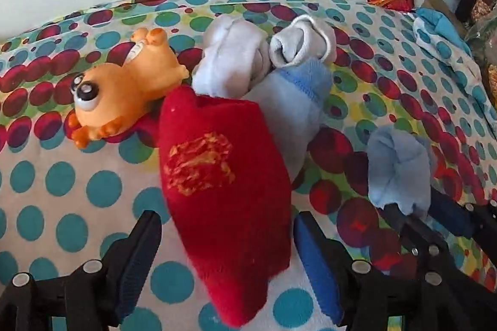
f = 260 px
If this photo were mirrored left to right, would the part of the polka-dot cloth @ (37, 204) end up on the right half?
yes
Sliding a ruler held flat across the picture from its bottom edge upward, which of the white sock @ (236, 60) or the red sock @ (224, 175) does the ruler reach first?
the red sock
